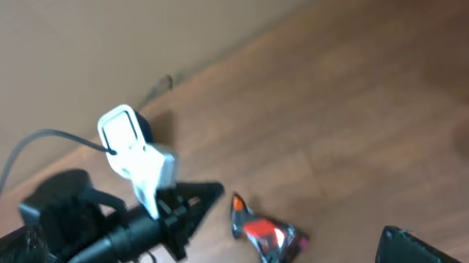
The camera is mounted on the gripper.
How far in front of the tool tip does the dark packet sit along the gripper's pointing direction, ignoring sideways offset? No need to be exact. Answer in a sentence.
The along-axis distance from the fingertips to the dark packet works out to 31 centimeters.

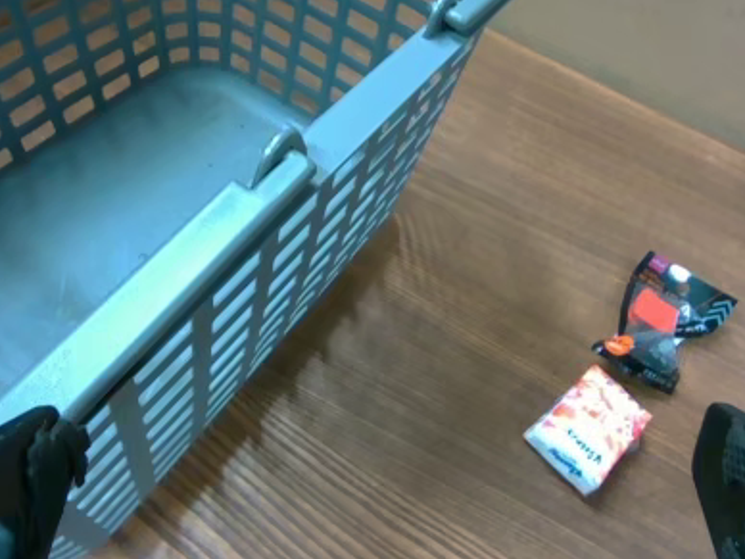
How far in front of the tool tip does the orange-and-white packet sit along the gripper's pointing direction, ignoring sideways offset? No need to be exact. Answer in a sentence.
The along-axis distance from the fingertips to the orange-and-white packet works out to 23 centimeters.

